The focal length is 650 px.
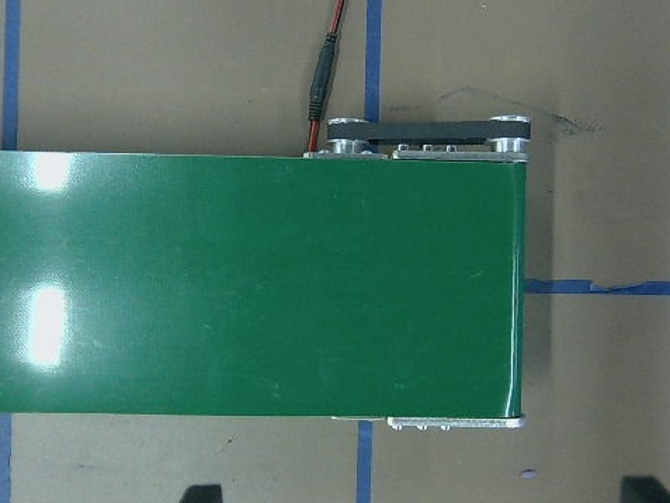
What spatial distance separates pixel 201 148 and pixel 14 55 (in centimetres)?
13.9

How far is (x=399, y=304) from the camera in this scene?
1.236 feet

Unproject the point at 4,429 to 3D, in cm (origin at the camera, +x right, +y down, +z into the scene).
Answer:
(-22.3, 12.0, 45.1)

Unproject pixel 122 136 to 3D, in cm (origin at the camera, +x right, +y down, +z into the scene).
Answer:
(-14.3, -7.7, 44.7)

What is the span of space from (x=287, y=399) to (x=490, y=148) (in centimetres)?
19.0

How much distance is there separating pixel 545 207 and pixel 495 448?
0.563ft

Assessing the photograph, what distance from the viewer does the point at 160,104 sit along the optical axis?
446 mm

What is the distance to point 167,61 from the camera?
44.6 centimetres

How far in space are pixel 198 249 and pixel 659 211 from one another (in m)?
0.31

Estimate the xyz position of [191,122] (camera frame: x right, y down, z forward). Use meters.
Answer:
(-0.097, -0.087, 0.446)

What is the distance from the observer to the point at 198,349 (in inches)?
14.95

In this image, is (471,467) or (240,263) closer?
(240,263)

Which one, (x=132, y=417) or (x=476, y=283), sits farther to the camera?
(x=132, y=417)

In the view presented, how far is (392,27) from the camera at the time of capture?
44.3cm

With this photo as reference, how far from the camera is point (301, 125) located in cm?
44.4

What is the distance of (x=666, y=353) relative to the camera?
1.450ft

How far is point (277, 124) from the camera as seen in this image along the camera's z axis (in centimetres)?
44.5

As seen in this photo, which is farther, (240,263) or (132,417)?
(132,417)

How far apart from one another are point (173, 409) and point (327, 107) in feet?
0.72

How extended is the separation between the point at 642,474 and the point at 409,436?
0.17 metres

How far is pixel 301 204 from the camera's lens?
37.8cm
